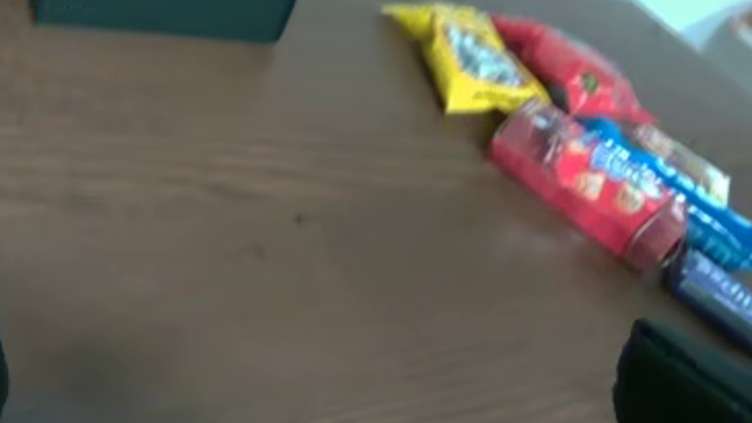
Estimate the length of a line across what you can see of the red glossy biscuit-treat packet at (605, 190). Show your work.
Physical size ≈ 14.0 cm
Edges: (509, 117), (678, 245)
Size in the image = √((678 − 509)² + (245 − 117)²) = 212 px
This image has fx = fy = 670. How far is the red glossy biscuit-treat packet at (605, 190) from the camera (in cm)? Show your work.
Depth = focal length × physical size ÷ size in the image = 670 × 14.0 ÷ 212 = 44.2 cm
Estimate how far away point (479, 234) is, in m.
0.441
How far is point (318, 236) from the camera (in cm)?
38.1
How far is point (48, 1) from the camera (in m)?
0.420
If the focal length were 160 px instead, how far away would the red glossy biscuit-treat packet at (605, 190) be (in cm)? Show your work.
Depth = focal length × physical size ÷ size in the image = 160 × 14.0 ÷ 212 = 10.6 cm
